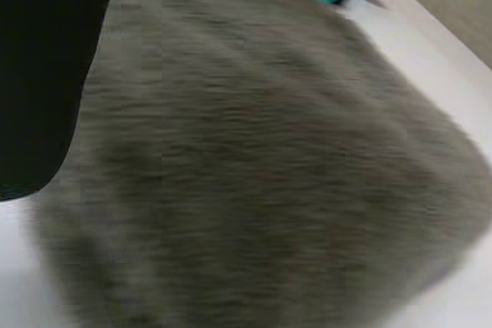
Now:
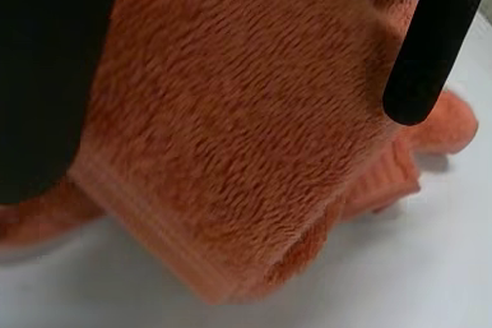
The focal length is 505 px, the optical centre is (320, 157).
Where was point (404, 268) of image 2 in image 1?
out of view
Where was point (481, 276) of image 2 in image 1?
out of view
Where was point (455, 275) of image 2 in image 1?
out of view
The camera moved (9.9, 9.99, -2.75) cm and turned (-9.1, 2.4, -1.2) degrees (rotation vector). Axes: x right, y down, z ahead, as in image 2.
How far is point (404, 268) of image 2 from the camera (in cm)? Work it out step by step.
Same point in image 1: out of view, so can't triangulate
Depth by eye: about 24.0 cm
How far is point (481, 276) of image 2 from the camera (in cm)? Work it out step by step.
Same point in image 1: out of view, so can't triangulate
Depth by eye: about 27.1 cm
